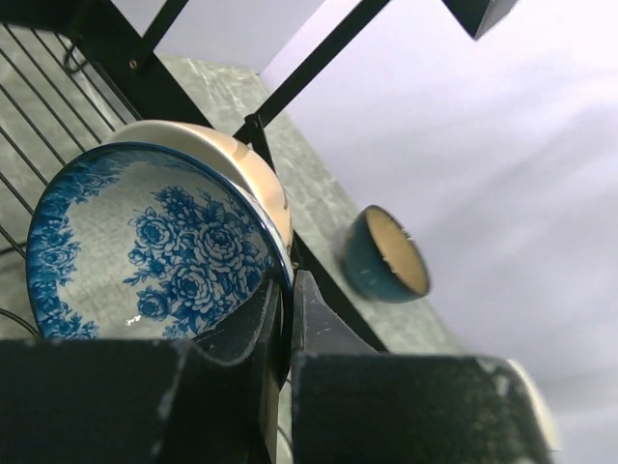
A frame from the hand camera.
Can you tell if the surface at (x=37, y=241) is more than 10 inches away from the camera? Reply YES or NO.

NO

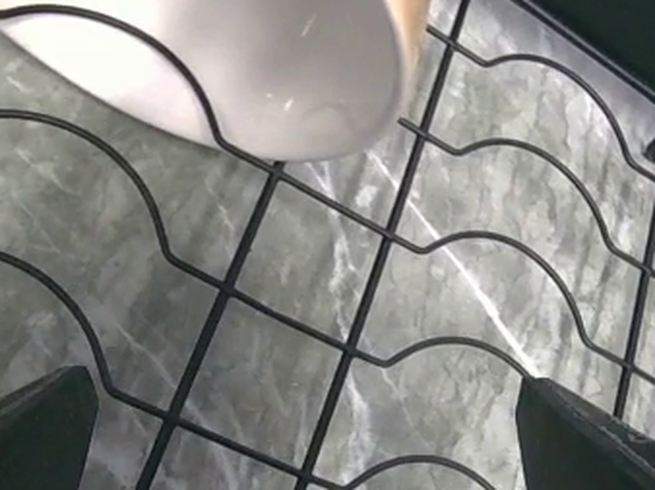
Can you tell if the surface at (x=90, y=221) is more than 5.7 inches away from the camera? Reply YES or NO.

YES

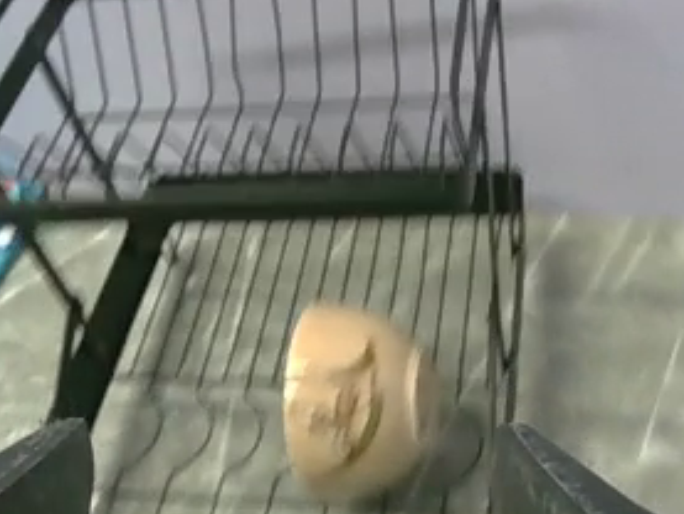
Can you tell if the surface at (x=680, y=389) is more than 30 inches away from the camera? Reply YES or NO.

NO

